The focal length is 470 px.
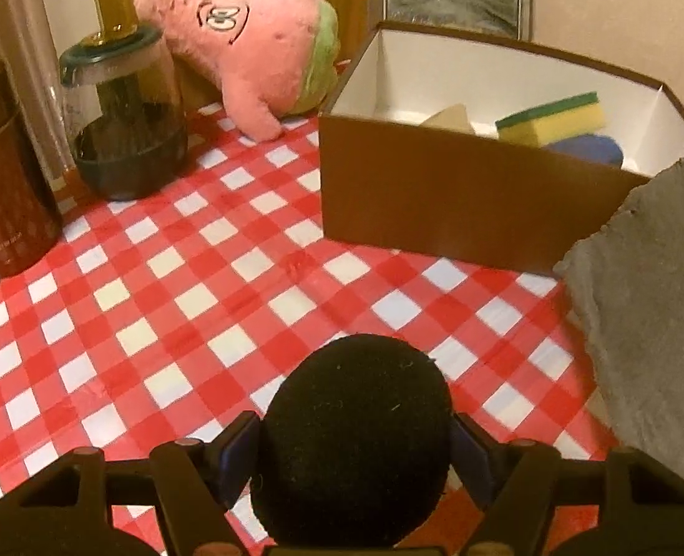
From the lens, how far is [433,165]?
1.015 ft

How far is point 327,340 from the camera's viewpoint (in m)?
0.324

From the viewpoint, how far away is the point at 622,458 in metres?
0.080

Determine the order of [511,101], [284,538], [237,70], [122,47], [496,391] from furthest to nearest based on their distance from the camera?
[511,101] > [237,70] > [122,47] > [496,391] > [284,538]

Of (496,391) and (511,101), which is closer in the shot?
(496,391)

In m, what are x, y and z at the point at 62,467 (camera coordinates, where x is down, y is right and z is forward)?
(0.038, -0.058, 0.077)

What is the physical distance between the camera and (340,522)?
11.9 cm

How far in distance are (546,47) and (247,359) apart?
0.436 metres

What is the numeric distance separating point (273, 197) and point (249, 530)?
0.954ft

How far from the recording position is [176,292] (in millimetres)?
353

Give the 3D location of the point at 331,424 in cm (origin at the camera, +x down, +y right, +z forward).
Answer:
(4.2, -0.3, 13.1)

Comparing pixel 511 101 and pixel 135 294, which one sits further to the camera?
pixel 511 101

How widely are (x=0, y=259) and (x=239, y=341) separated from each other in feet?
0.835

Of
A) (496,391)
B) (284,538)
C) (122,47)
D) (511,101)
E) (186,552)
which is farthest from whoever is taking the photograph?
(511,101)

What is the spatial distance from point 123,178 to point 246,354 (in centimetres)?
22.5

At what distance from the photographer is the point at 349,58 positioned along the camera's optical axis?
65.2 centimetres

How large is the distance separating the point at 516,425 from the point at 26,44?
1341mm

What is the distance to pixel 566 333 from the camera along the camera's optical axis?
1.054 ft

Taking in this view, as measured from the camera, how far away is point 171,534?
6.4 centimetres

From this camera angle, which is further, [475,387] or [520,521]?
[475,387]

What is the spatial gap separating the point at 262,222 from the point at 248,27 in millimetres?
214

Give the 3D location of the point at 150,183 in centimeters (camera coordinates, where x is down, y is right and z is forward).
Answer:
(-9.5, -18.8, 42.6)

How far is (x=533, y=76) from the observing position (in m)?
0.456
